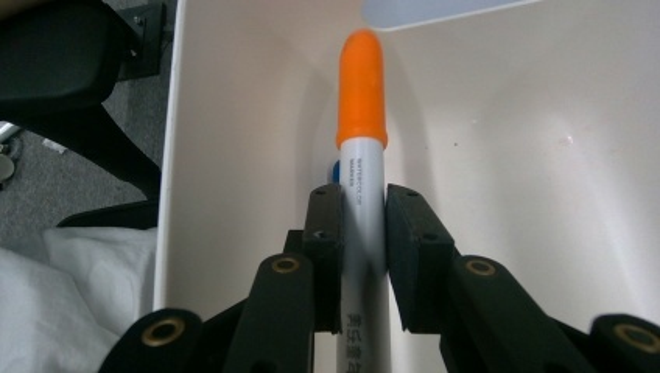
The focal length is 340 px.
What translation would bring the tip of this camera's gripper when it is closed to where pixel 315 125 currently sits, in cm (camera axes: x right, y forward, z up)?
(-1.6, 5.6, 3.7)

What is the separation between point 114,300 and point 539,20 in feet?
1.211

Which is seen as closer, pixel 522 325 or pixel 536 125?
pixel 522 325

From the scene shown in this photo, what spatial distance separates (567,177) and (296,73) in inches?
6.37

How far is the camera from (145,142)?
1.069 m

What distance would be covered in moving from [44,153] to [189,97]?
1389 mm

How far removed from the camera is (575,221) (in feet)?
0.604

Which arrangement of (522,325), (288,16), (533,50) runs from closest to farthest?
(522,325)
(288,16)
(533,50)

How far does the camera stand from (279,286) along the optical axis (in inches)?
2.48

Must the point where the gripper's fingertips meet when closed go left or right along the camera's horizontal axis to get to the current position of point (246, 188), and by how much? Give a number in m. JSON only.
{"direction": "left", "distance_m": 0.034}

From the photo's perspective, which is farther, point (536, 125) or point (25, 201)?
point (25, 201)

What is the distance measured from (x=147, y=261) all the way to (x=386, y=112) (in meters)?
0.264

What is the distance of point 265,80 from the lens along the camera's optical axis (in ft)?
0.403

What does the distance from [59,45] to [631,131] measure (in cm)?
37.4

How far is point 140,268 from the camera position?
31.2cm

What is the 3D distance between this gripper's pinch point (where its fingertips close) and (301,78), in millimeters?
69

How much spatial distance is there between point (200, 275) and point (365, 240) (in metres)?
0.044

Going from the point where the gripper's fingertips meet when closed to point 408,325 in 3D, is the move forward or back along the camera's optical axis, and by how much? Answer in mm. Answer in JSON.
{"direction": "back", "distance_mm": 35}

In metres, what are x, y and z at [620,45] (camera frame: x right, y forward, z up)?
(0.131, 0.151, 0.063)

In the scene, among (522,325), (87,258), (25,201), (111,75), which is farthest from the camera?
(25,201)

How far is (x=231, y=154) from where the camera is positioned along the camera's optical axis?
0.096 meters

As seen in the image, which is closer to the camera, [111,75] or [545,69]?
[545,69]

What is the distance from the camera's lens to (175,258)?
0.215ft

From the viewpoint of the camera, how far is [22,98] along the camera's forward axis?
0.795ft

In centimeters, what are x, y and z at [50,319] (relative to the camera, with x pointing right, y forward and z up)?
(-22.0, 26.4, -10.5)

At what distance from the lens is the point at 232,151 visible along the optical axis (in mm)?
97

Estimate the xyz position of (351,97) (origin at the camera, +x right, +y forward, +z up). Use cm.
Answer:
(0.7, 11.9, 3.2)
